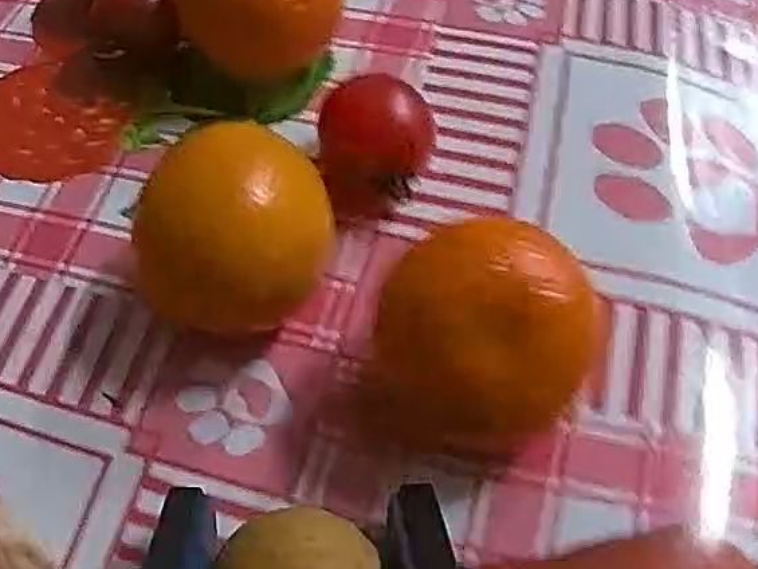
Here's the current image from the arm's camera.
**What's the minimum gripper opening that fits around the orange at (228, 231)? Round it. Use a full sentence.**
For the orange at (228, 231), the width is 3 cm.

